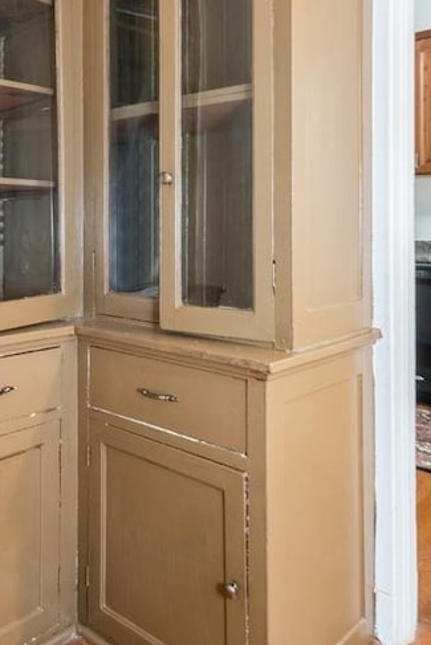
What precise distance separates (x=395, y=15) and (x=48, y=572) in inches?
70.0

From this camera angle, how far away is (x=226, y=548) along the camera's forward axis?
1.56 m

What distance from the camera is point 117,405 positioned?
5.79 ft

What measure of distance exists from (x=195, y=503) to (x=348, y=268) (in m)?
0.68

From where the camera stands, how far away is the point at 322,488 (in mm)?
1625

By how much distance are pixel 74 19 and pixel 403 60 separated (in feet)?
3.18

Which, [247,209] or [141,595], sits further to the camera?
[141,595]

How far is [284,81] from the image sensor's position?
1354 mm

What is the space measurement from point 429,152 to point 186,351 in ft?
10.2

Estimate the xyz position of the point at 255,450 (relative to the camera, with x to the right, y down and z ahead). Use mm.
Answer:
(85, 266, 1456)

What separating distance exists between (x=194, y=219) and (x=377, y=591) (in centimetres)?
113

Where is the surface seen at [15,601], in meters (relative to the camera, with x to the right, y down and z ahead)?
(-0.52, 0.70, 1.80)

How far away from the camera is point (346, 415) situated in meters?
1.69

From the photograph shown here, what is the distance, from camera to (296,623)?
159cm

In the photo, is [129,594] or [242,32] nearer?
[242,32]

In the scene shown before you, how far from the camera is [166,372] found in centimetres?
162

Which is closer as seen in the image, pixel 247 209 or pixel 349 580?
pixel 247 209

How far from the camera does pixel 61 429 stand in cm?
185

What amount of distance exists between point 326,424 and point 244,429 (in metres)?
0.25

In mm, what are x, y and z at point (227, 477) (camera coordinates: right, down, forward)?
(25, 335, 1521)

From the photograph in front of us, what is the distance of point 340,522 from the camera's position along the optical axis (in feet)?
5.61
